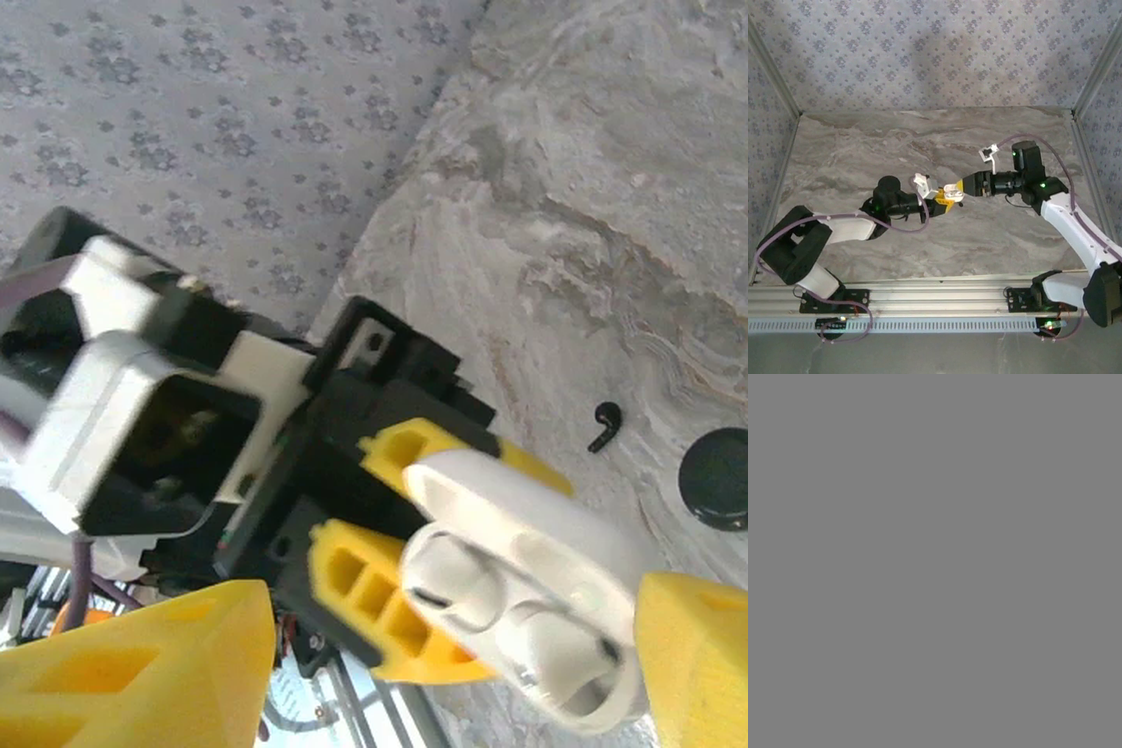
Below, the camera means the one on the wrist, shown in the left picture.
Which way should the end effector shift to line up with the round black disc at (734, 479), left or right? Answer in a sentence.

With the gripper as reference, the round black disc at (734, 479) sits to the right.

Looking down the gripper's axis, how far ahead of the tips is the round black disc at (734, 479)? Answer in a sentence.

Depth-wise, along the approach, the round black disc at (734, 479) lies in front of the fingers by 0.163 m.

